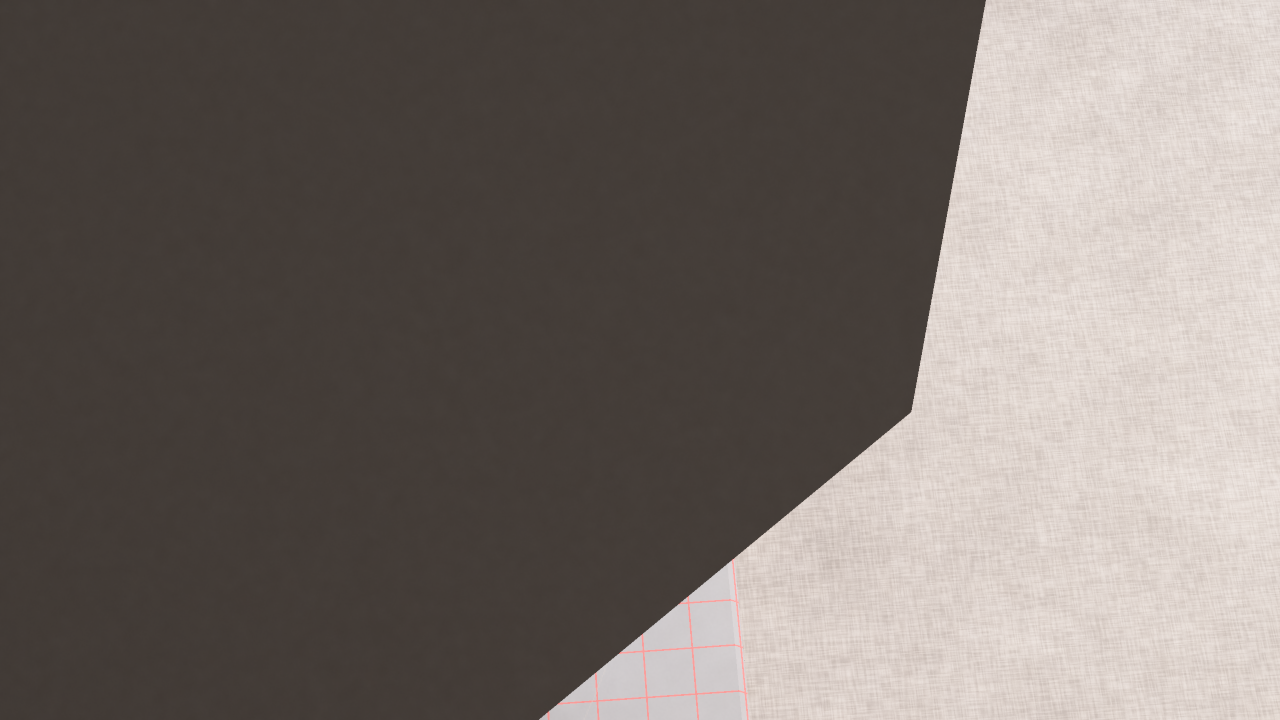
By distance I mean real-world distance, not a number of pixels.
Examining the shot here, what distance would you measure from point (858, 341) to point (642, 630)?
0.07 metres

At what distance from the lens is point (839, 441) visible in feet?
1.35

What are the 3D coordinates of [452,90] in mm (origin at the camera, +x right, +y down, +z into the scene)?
(-20, -29, 237)

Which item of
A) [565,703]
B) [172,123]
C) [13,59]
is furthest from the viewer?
[565,703]

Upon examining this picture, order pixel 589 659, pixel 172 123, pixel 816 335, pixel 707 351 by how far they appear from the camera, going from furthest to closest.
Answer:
1. pixel 589 659
2. pixel 816 335
3. pixel 707 351
4. pixel 172 123

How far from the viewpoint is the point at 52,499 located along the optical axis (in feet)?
0.78

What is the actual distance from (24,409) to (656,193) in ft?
0.32

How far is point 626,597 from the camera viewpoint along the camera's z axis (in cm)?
38.8

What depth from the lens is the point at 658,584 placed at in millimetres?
395

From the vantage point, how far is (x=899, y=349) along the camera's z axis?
1.310ft

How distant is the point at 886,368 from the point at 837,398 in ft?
0.04

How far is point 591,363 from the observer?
0.31 meters

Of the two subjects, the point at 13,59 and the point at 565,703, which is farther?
the point at 565,703

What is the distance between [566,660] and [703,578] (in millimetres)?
36

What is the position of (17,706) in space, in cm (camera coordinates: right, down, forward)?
(-7.5, 4.2, 26.3)

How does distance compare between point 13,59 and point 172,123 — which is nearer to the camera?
point 13,59

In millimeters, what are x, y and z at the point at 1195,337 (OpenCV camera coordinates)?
(352, -14, 1390)

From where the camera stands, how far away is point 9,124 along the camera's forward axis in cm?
19.2

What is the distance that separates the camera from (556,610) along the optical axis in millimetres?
368

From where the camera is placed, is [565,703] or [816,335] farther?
[565,703]

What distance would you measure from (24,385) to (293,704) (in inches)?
4.36

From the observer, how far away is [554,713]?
519 millimetres

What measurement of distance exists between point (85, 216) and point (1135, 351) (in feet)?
4.04
